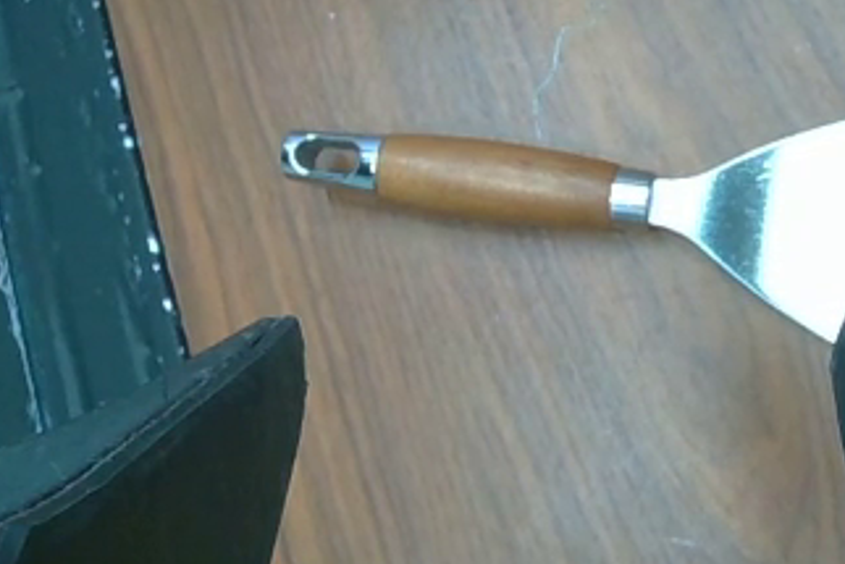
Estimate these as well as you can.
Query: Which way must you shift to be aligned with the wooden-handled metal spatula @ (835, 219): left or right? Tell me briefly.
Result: Hmm, right.
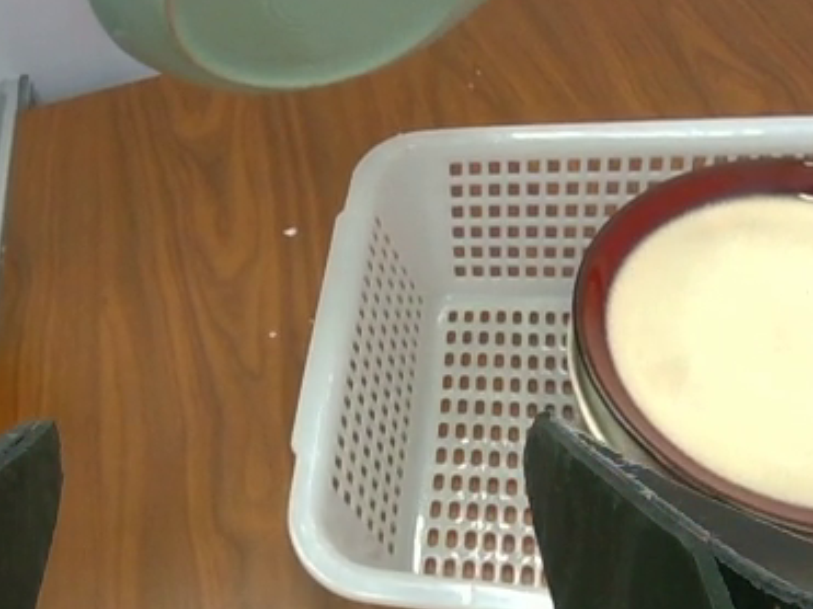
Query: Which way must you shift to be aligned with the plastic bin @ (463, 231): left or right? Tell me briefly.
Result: Hmm, right.
